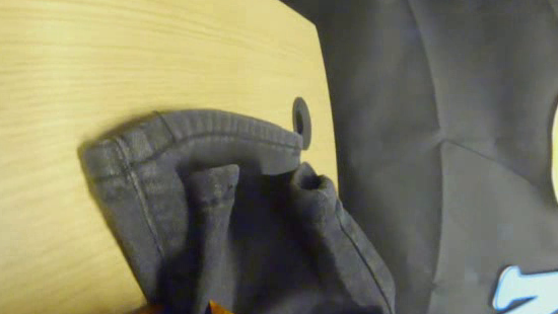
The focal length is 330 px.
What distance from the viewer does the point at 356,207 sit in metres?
0.705

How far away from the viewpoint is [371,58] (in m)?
0.684

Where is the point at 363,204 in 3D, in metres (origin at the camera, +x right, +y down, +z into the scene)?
(0.192, 0.114, 0.700)

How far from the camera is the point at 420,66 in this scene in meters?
0.648

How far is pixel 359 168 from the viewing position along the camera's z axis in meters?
0.702

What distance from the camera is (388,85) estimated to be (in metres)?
0.676

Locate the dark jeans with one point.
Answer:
(240, 228)

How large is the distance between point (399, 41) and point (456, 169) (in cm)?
33.2

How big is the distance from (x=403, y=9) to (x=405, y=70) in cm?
16.8

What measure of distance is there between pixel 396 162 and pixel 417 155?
2.03 inches

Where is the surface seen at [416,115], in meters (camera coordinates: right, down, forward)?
(0.303, -0.100, 0.658)

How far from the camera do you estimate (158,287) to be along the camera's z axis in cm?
13.0

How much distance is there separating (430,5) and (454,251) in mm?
615

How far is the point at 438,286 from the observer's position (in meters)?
0.646

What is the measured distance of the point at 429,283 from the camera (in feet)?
2.142
